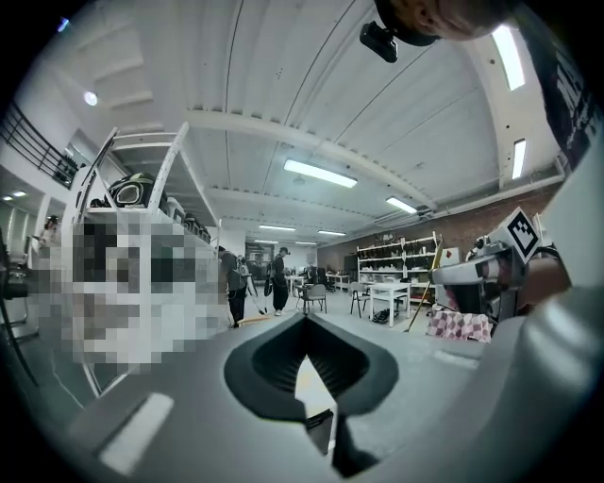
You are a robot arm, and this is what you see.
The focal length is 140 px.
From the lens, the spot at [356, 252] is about 4.9m away.
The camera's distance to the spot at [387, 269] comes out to 4.1m.
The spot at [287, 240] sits 4.9m from the camera.
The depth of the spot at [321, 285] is 3.3m.
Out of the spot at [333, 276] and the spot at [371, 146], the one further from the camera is the spot at [333, 276].
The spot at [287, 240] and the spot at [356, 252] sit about 2.5m from each other.
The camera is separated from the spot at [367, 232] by 4.9m.
